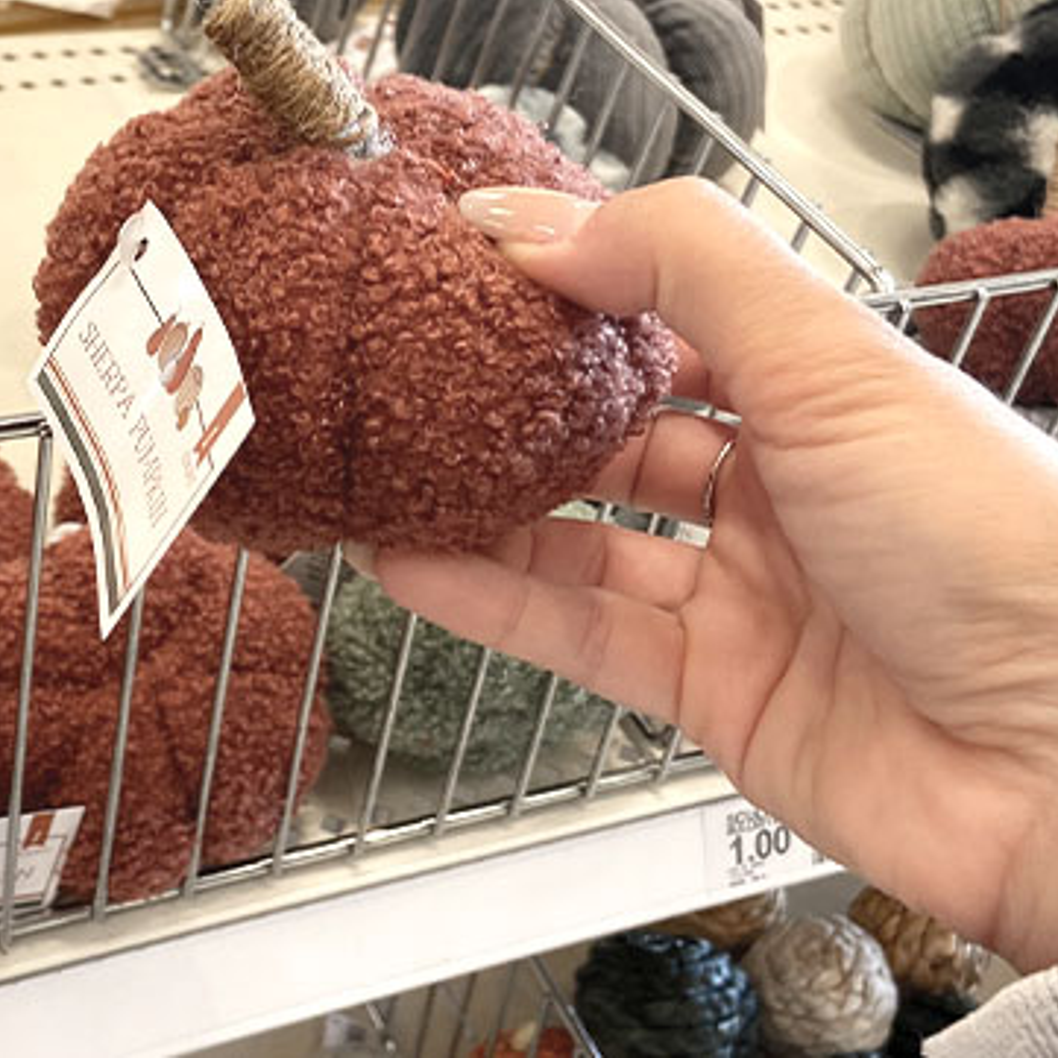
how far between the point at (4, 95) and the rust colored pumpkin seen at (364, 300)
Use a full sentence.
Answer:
The actual distance between the point at (4, 95) and the rust colored pumpkin seen at (364, 300) is close to 54.3 centimeters.
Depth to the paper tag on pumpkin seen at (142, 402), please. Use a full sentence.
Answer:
The z-distance from the camera to the paper tag on pumpkin seen at (142, 402) is 54.2 centimeters.
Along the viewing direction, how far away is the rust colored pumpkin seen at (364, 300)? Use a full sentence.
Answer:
The range from the camera to the rust colored pumpkin seen at (364, 300) is 55.1 centimeters.
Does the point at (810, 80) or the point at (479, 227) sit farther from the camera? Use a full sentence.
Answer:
Looking at the point at (810, 80) and the point at (479, 227), the one further back is the point at (810, 80).
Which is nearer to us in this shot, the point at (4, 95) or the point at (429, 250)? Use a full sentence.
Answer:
Of the point at (4, 95) and the point at (429, 250), the lower depth value goes to the point at (429, 250).
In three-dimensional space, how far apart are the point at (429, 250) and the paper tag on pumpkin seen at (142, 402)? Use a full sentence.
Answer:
Measured in 3D, the distance from the point at (429, 250) to the paper tag on pumpkin seen at (142, 402) is 6.6 centimeters.
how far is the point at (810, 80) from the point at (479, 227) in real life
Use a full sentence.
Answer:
The distance from the point at (479, 227) to the point at (810, 80) is 71.4 centimeters.
